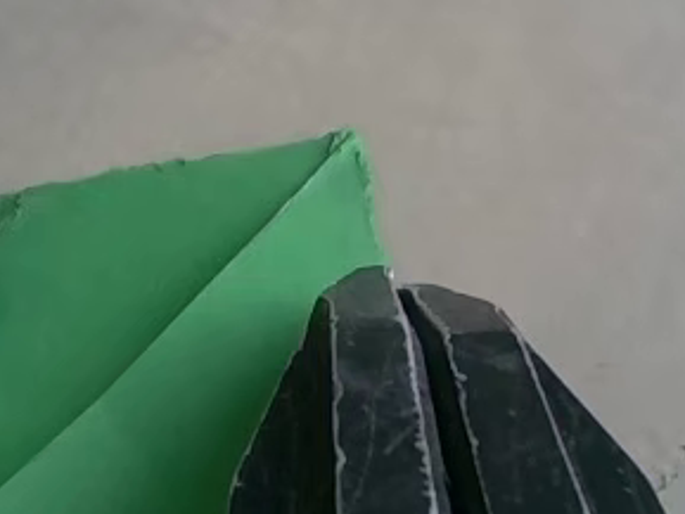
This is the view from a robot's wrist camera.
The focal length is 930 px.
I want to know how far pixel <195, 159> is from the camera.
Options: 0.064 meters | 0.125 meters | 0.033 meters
0.125 meters
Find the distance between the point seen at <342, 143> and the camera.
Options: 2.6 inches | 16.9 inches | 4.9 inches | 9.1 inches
4.9 inches
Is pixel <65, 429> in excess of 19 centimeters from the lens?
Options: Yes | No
No
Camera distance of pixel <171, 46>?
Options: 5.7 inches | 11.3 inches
5.7 inches
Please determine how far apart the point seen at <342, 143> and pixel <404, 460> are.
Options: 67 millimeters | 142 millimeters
67 millimeters
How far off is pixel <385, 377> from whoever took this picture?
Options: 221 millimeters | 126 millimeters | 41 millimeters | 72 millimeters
72 millimeters
